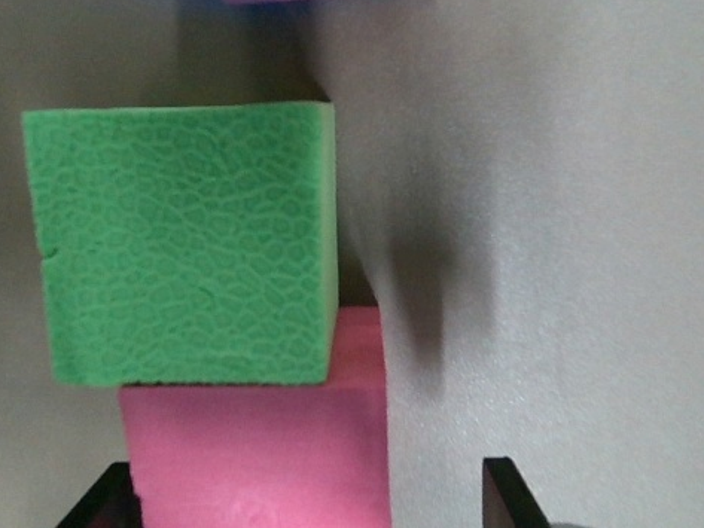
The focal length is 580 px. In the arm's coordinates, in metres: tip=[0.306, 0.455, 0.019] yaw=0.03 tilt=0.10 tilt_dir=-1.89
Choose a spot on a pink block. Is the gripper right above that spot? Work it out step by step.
Pink block: at (261, 481)
Spot straight below the gripper: (313, 466)
Offset right in the image ≈ -0.007 m
Offset up in the image ≈ 0.018 m (measured parallel to the ground, though from here the point appears below the landing spot)
Image right, in the arm's axes = (cos(yaw), sin(yaw)) = (cos(0.03), sin(0.03)) = (1.000, 0.030)
Image up, in the arm's axes = (-sin(yaw), cos(yaw)) = (-0.030, 1.000)
Move = offset right * image right + offset up * image up = -0.007 * (1.000, 0.030) + 0.018 * (-0.030, 1.000) = (-0.008, 0.018) m
Target = tip + move = (0.306, 0.455) + (-0.008, 0.018) = (0.298, 0.473) m
Length of the move = sqrt((-0.008)^2 + 0.018^2) = 0.01970 m
Lined up (within 0.02 m)? 0.01970 < 0.02, so yes
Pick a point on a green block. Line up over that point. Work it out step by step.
Green block: at (185, 220)
Spot straight below the gripper: (313, 466)
Offset right in the image ≈ -0.021 m
Offset up in the image ≈ 0.076 m
Image right, in the arm's axes = (cos(yaw), sin(yaw)) = (cos(0.03), sin(0.03)) = (1.000, 0.030)
Image up, in the arm's axes = (-sin(yaw), cos(yaw)) = (-0.030, 1.000)
Move = offset right * image right + offset up * image up = -0.021 * (1.000, 0.030) + 0.076 * (-0.030, 1.000) = (-0.023, 0.075) m
Target = tip + move = (0.306, 0.455) + (-0.023, 0.075) = (0.283, 0.530) m
Length of the move = sqrt((-0.023)^2 + 0.075^2) = 0.078 m
Lined up before the move (within 0.02 m)? 0.078 >= 0.02, so no
